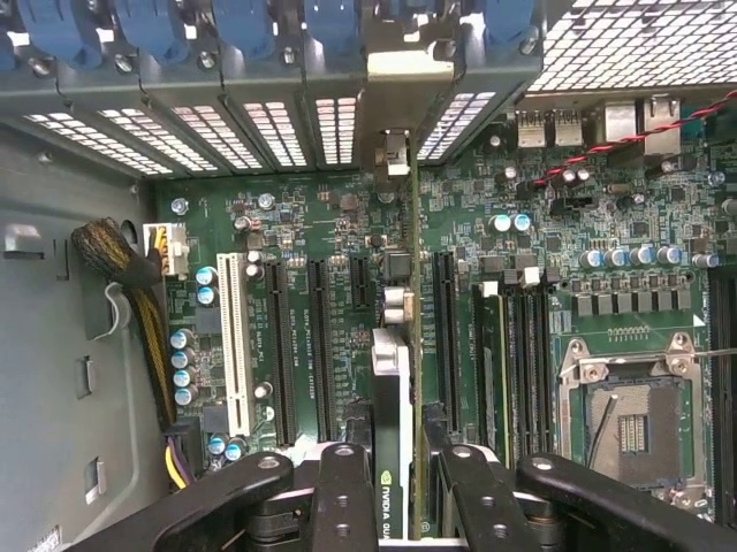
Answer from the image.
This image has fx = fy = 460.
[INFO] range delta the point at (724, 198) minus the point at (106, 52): 0.123m
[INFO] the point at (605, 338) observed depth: 0.229m
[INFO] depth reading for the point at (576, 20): 0.132m
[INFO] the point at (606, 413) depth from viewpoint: 0.229m
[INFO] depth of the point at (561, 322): 0.228m
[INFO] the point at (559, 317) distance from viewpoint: 0.228m
